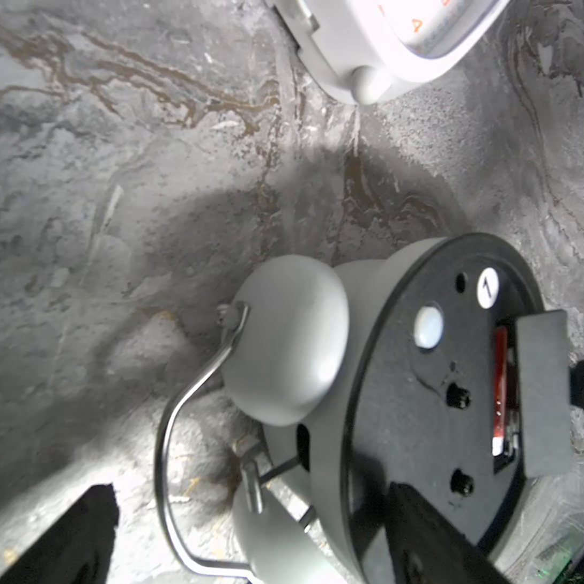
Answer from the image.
Given the gripper's current pointing direction, how far ahead of the fingertips is the thin metal rod near (202,566)?
0.7 cm along the approach axis.
As viewed from the wrist camera, by how much is the thin metal rod near (202,566) above or below the gripper's line?
Should be 3.8 cm down.
I'm aiming for the thin metal rod near (202,566): left or right from here?
Going by the photo, left.
